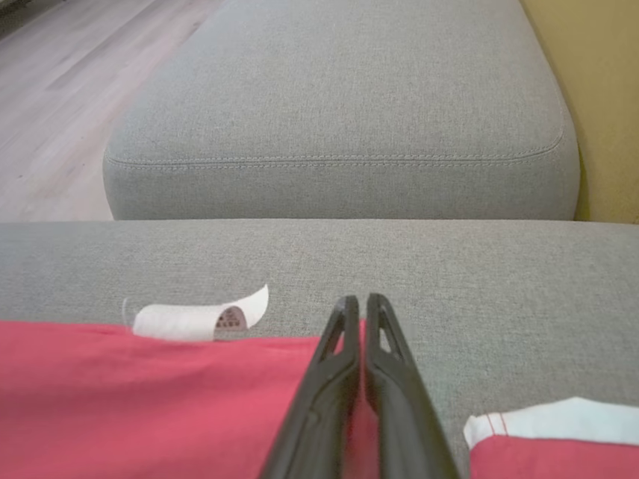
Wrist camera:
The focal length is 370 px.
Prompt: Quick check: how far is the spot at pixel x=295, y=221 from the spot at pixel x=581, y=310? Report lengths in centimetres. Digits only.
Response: 20.3

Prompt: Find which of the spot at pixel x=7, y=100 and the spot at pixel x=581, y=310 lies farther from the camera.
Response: spot at pixel x=7, y=100

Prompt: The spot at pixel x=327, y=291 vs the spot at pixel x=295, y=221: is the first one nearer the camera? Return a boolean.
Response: True

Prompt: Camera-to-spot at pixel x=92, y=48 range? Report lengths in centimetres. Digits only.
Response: 177.6

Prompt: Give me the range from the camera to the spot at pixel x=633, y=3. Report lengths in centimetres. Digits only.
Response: 30.9

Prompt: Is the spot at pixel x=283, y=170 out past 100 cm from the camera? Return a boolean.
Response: False

